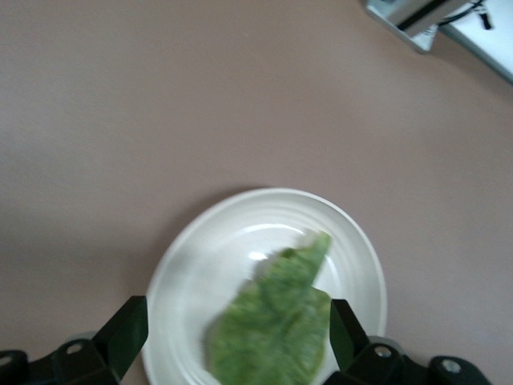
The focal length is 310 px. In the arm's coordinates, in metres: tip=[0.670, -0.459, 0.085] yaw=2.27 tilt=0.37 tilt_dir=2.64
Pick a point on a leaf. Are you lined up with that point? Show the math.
Leaf: at (268, 338)
Going straight down, the gripper lands at: (210, 281)
Offset right in the picture: about 0.044 m
Offset up in the picture: about -0.049 m
Picture right, in the arm's axes = (cos(yaw), sin(yaw)) = (cos(2.27), sin(2.27)) = (-0.644, 0.765)
Picture up, in the arm's axes = (-sin(yaw), cos(yaw)) = (-0.765, -0.644)
Move = offset right * picture right + offset up * picture up = 0.044 * (-0.644, 0.765) + (-0.049) * (-0.765, -0.644) = (0.009, 0.065) m
New position = tip + move = (0.670, -0.459) + (0.009, 0.065) = (0.679, -0.394) m
Distance to move = sqrt(0.009^2 + 0.065^2) = 0.066 m
Lined up (within 0.02 m)? 0.066 >= 0.02, so no
